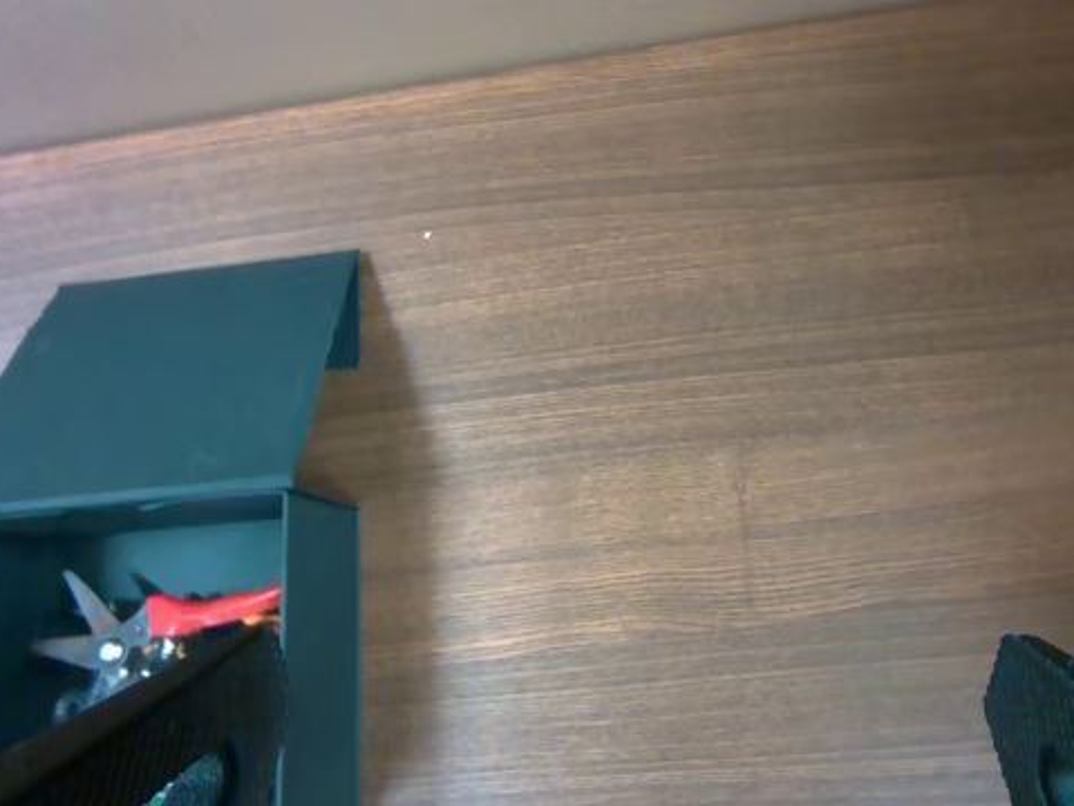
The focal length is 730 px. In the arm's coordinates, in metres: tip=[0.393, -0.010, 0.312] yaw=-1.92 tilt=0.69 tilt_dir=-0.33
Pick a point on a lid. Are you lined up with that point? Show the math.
Lid: at (151, 399)
Going straight down, the gripper lands at: (654, 615)
Gap right in the picture ≈ -0.277 m
Gap up in the picture ≈ 0.113 m
Picture right, in the arm's axes = (cos(yaw), sin(yaw)) = (cos(-1.92), sin(-1.92)) = (-0.342, -0.940)
Picture up, in the arm's axes = (-sin(yaw), cos(yaw)) = (0.940, -0.342)
Move = gap right · picture right + gap up · picture up = -0.277 · (-0.342, -0.940) + 0.113 · (0.940, -0.342) = (0.201, 0.222) m
Goal = tip + move = (0.393, -0.010) + (0.201, 0.222) = (0.594, 0.212) m
Length of the move = √(0.201² + 0.222²) = 0.299 m
Lined up (within 0.02 m)? 0.299 ≥ 0.02, so no
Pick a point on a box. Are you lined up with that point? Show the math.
Box: at (117, 471)
Going straight down, the gripper lands at: (654, 615)
Gap right in the picture ≈ -0.273 m
Gap up in the picture ≈ 0.070 m
Picture right, in the arm's axes = (cos(yaw), sin(yaw)) = (cos(-1.92), sin(-1.92)) = (-0.342, -0.940)
Picture up, in the arm's axes = (-sin(yaw), cos(yaw)) = (0.940, -0.342)
Move = gap right · picture right + gap up · picture up = -0.273 · (-0.342, -0.940) + 0.070 · (0.940, -0.342) = (0.159, 0.233) m
Goal = tip + move = (0.393, -0.010) + (0.159, 0.233) = (0.552, 0.223) m
Length of the move = √(0.159² + 0.233²) = 0.282 m
Lined up (within 0.02 m)? 0.282 ≥ 0.02, so no
